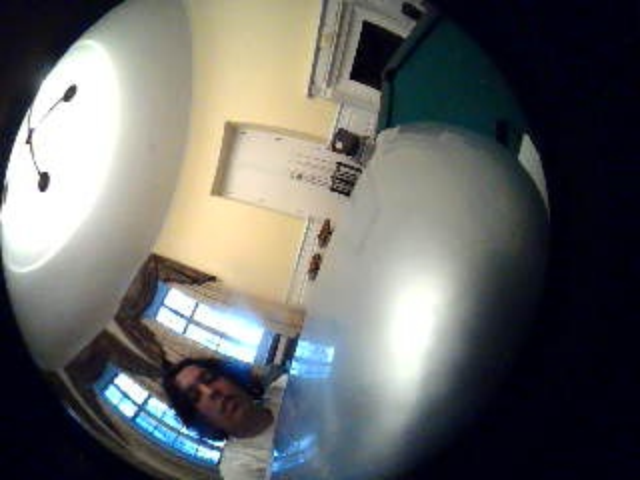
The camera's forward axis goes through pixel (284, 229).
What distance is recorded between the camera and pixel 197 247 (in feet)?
8.762

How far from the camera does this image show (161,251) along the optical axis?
8.971 feet

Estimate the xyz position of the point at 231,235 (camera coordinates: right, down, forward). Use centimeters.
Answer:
(-92.0, 9.4, 262.8)

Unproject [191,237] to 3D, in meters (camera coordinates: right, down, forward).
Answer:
(-1.767, 0.141, 2.680)

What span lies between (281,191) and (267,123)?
117.8cm

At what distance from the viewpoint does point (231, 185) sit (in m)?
2.711

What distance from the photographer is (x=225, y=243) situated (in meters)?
2.637

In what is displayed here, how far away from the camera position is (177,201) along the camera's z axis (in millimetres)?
2674

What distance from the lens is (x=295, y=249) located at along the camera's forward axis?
2551 millimetres

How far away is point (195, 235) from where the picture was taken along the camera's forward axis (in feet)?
8.776

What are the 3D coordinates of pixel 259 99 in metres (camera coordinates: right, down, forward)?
(-0.408, -2.161, 2.047)

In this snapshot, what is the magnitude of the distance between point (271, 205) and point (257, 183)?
47.0 centimetres

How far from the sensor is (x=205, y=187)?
259.8 centimetres

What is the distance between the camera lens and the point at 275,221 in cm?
257.1

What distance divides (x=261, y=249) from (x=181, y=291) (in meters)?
1.726
